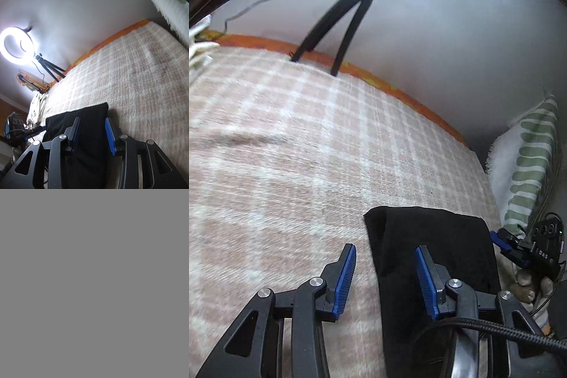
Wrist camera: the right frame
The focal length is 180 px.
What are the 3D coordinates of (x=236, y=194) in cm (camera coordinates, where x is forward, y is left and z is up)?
(9.6, 9.9, -0.2)

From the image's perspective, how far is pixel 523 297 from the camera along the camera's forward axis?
0.656ft

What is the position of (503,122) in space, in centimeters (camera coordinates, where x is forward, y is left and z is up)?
(46.8, -42.3, 23.7)

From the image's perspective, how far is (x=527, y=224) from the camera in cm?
37.7

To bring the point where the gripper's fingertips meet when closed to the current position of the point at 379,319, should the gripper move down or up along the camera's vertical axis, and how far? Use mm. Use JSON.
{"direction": "down", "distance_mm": 61}

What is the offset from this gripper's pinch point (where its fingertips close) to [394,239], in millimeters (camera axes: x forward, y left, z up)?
(18, -9, 1)

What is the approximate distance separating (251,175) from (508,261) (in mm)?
506

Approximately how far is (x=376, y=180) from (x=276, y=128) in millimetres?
114

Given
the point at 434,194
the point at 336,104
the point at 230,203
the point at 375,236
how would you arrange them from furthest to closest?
the point at 434,194
the point at 336,104
the point at 375,236
the point at 230,203

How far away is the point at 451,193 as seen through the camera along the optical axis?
0.917 feet

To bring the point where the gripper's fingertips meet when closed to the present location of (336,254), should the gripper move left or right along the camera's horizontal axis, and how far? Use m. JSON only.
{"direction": "left", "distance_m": 0.036}

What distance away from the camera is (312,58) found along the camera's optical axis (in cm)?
22.9

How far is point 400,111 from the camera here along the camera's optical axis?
0.303m

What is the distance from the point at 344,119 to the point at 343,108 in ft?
0.070

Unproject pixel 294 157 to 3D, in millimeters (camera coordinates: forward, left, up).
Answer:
(139, 71, 28)

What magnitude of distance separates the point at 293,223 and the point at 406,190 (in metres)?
0.134

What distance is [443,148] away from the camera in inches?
13.53

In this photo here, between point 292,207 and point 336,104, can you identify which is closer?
point 292,207

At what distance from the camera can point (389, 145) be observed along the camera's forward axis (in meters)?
0.229

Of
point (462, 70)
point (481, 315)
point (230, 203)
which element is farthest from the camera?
point (462, 70)

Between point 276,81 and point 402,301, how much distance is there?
0.865 feet

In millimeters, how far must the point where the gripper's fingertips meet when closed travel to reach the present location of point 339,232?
37

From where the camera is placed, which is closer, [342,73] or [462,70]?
[342,73]

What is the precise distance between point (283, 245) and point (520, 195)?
573 millimetres

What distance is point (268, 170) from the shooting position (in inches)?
4.71

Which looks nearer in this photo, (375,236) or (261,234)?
(261,234)

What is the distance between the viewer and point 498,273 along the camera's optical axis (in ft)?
0.935
